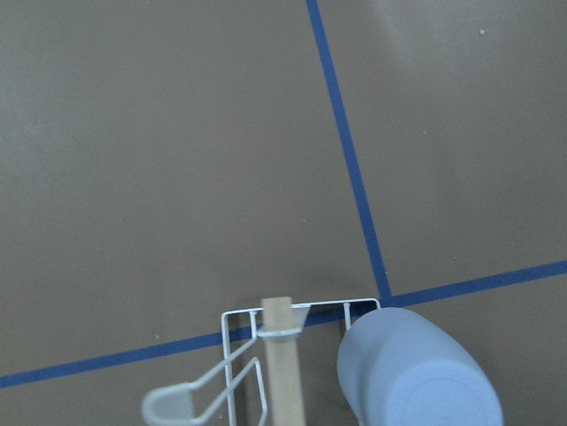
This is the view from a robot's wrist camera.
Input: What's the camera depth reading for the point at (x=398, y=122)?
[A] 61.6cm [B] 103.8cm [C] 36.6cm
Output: [C]
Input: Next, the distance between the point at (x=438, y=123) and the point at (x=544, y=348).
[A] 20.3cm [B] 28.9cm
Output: [A]
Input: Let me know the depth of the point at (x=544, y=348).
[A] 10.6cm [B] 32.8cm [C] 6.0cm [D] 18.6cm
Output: [B]
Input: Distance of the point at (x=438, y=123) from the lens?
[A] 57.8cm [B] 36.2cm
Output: [B]
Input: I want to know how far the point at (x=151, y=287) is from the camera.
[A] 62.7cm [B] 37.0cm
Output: [B]
